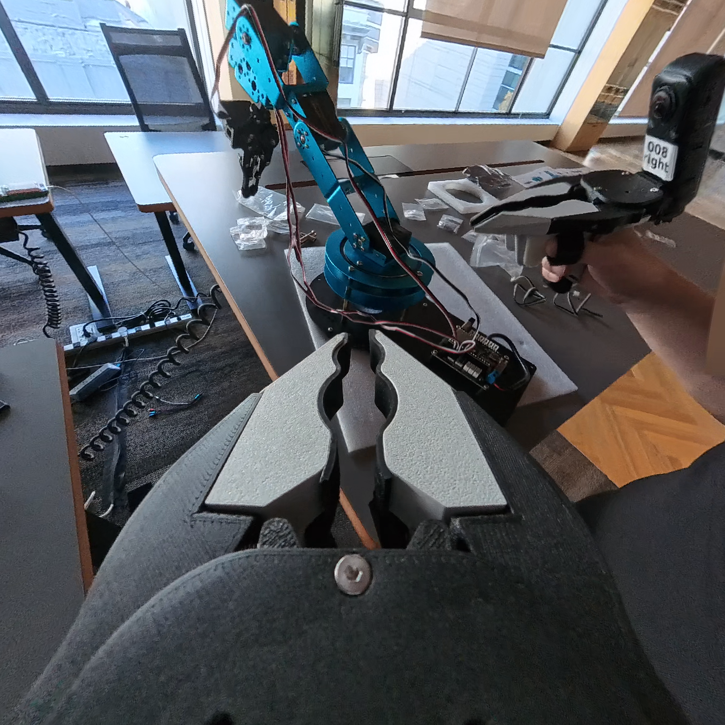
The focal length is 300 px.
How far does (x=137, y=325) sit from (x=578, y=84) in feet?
23.809

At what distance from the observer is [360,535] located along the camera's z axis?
23.9 cm

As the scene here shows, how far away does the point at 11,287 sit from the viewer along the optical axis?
1.634 metres

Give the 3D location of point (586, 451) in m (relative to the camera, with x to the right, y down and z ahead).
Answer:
(1.141, 0.450, 1.546)

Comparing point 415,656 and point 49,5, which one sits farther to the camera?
point 49,5

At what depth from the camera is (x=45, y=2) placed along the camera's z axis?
2.021 metres

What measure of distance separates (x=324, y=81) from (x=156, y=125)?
2.212m

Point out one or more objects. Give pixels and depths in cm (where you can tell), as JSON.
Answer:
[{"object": "white foam sheet", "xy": [463, 282]}, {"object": "control board", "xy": [476, 359], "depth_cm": 31.0}, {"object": "white foam ring", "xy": [461, 192]}]

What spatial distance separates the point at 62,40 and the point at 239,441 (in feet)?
12.297

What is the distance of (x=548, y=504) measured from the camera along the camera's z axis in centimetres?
6.4

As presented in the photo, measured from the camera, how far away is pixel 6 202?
3.317 ft

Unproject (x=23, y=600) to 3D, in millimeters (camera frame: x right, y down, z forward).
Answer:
(-469, 330, 421)

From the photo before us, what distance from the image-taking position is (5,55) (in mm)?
2075

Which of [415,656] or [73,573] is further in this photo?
[73,573]

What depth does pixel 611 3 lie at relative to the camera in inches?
171.99

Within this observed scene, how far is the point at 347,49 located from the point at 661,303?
14.025 ft

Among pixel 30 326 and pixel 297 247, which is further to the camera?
pixel 30 326

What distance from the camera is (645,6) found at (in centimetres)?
414.2
